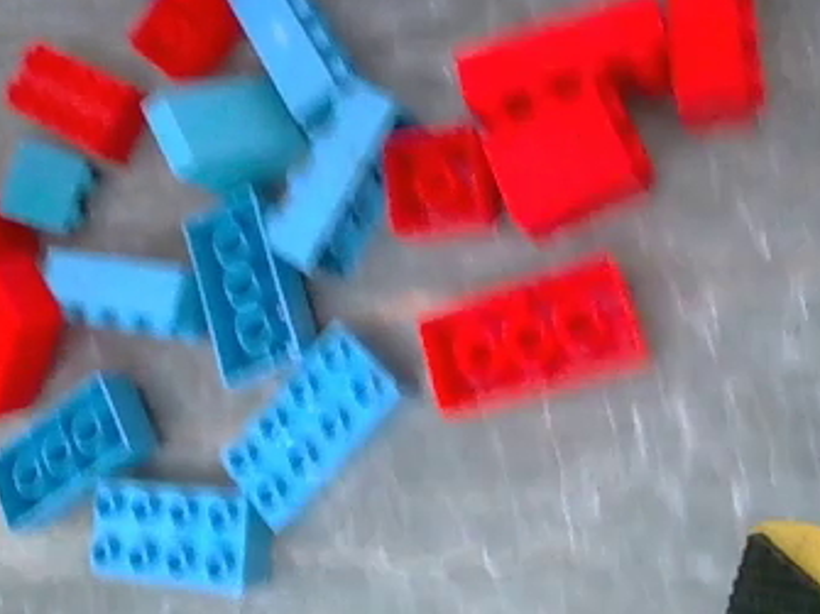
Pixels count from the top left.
1. If you spun the picture half a turn, which of the studs-down blue brick at pixel (96, 434) or the red lego at pixel (564, 329) would sit higher in the frame?
Options: the studs-down blue brick | the red lego
the studs-down blue brick
2. After releasing the studs-down blue brick at pixel (96, 434), which way in the camera image should the wrist move to get to the light blue brick at pixel (341, 395), right or left?
Options: right | left
right
3. Would the studs-down blue brick at pixel (96, 434) get closer to the centre if the camera's view shifted right?
Options: no | yes
no
4. If the arm picks up objects in order from the left of the image to the right, which does it grab first, the light blue brick at pixel (341, 395) or the red lego at pixel (564, 329)?
Options: the red lego | the light blue brick
the light blue brick
5. If the red lego at pixel (564, 329) were reflected across the gripper in the camera view, which side of the gripper would it end up on, left or right?
Options: left | right
left
